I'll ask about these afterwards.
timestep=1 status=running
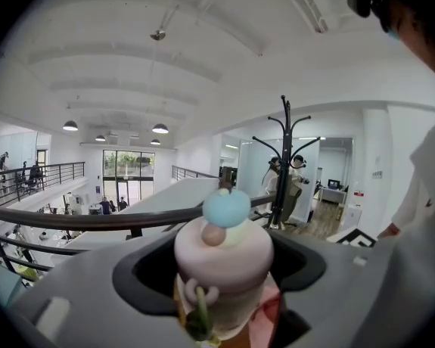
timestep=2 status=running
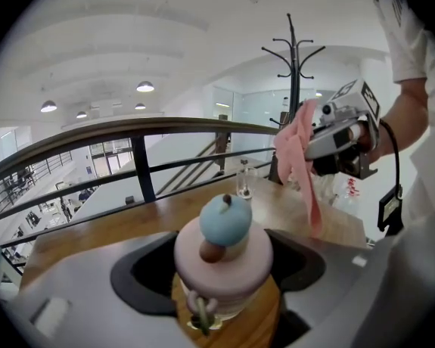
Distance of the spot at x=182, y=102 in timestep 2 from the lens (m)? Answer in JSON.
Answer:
{"answer_m": 3.65}
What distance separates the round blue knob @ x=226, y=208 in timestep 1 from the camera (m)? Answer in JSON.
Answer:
{"answer_m": 0.07}
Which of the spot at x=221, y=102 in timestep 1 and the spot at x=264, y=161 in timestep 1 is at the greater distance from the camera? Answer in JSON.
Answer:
{"answer": "spot at x=264, y=161 in timestep 1"}
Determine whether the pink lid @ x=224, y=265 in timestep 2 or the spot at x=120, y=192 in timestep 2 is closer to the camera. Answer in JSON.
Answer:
{"answer": "pink lid @ x=224, y=265 in timestep 2"}
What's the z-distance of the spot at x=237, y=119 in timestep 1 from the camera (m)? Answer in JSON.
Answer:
{"answer_m": 2.18}
